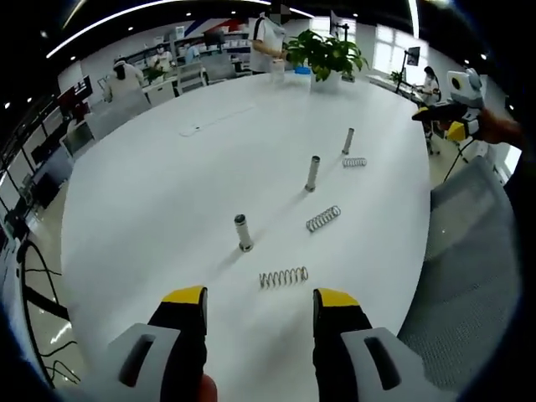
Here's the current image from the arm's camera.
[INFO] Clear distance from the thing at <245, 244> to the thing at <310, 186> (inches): 5
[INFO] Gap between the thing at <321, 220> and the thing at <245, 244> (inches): 3
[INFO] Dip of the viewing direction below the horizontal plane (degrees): 49
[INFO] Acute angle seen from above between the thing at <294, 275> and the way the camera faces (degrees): 83
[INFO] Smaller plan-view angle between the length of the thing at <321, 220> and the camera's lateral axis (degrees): 31
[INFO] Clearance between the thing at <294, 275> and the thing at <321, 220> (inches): 2
